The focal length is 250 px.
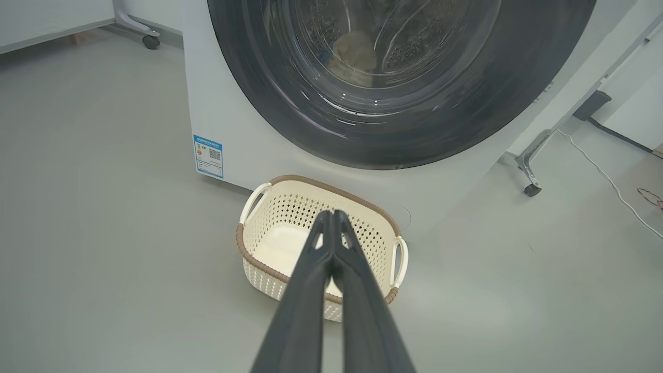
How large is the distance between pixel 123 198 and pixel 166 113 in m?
0.364

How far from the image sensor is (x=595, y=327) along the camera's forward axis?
2.200ft

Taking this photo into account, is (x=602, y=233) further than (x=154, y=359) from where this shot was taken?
Yes

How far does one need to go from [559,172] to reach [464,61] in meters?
1.492

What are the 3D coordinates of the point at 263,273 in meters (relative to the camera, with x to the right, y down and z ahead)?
(-0.107, 0.147, 0.404)

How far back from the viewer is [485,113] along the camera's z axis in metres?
0.366

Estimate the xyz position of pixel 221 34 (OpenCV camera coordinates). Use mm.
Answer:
(-161, -218, 366)

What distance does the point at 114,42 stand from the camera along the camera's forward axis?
3.410 ft

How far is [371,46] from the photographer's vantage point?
405mm

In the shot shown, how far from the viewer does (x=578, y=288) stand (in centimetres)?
76.2

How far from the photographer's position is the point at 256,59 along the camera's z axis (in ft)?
1.283

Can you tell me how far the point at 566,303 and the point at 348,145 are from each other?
81.8 centimetres

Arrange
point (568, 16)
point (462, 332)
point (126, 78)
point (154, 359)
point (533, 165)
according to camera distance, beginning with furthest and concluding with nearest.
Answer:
point (533, 165) → point (126, 78) → point (462, 332) → point (154, 359) → point (568, 16)

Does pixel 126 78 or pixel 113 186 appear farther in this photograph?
pixel 126 78

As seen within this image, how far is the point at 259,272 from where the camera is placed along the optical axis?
1.342 ft

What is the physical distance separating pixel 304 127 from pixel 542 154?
5.538 ft

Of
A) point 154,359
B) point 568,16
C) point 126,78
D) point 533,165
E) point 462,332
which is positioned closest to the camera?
point 568,16

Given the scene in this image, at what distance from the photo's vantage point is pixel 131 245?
1.645 ft

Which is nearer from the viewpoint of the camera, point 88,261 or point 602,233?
point 88,261

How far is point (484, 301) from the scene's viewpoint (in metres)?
0.626

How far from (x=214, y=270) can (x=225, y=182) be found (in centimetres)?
25.2

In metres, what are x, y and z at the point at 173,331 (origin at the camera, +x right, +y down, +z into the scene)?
(-0.266, 0.255, 0.419)

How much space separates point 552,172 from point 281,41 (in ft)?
5.262
